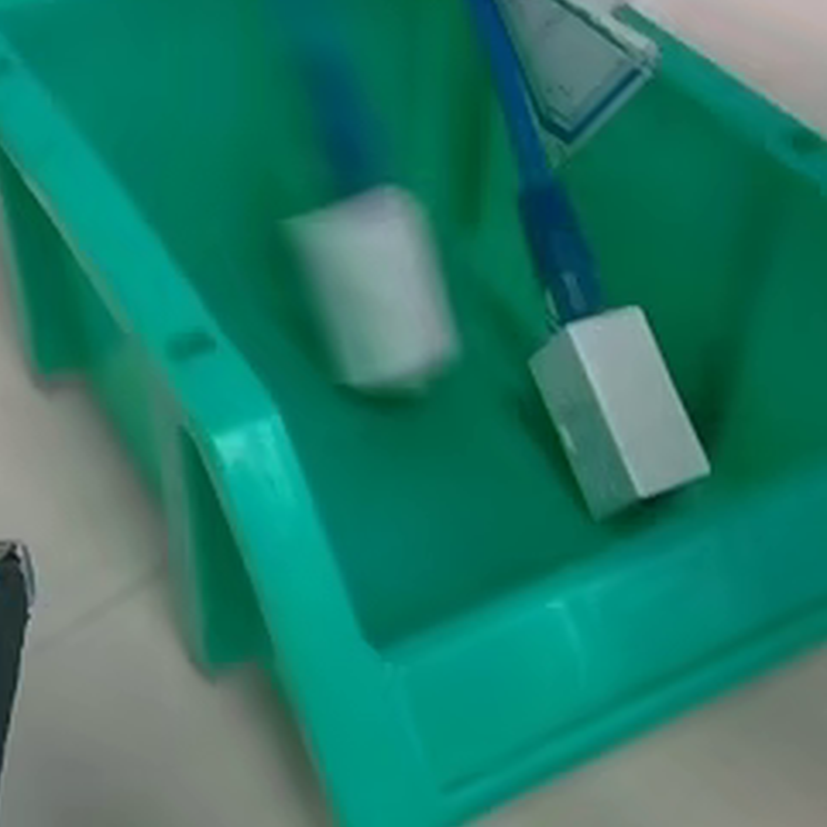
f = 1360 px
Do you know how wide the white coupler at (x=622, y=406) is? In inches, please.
1
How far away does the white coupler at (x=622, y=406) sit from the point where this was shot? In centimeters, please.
24
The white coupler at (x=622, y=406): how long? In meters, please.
0.03
